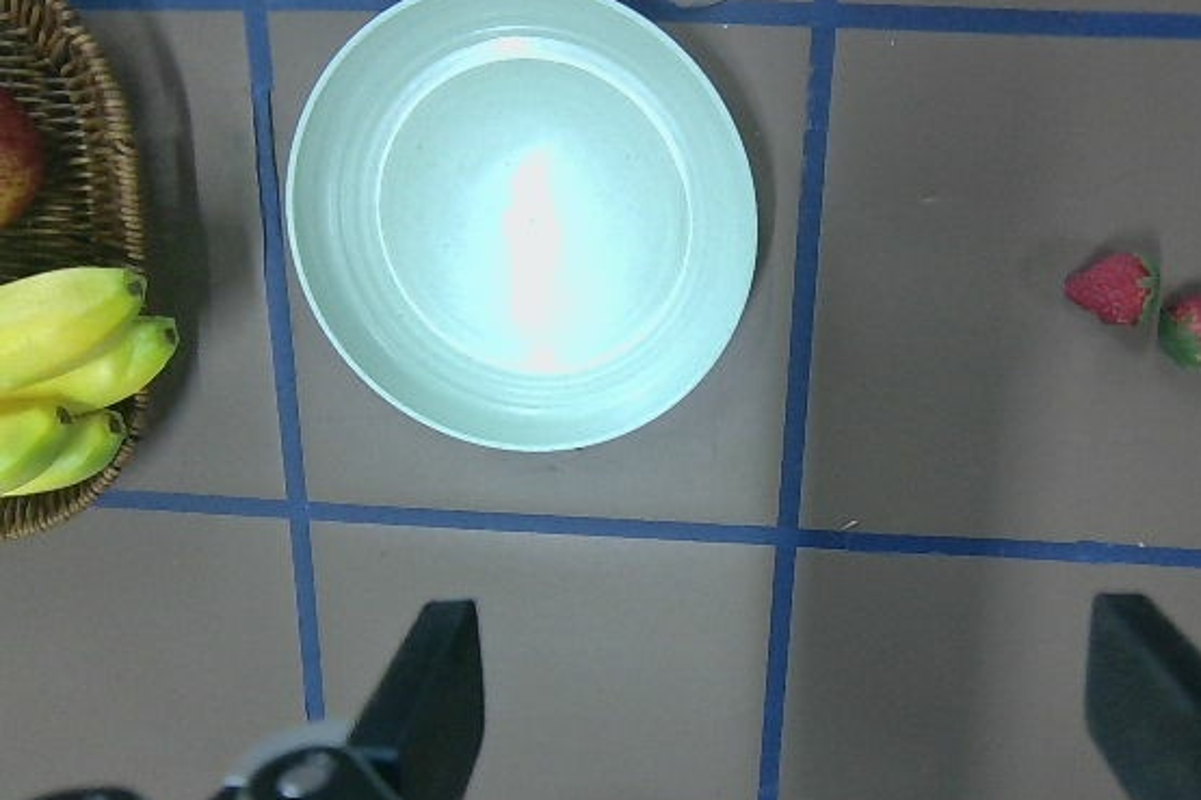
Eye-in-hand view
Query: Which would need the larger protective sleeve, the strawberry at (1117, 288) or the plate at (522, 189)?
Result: the plate
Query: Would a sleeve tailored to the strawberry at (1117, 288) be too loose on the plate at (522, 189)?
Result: no
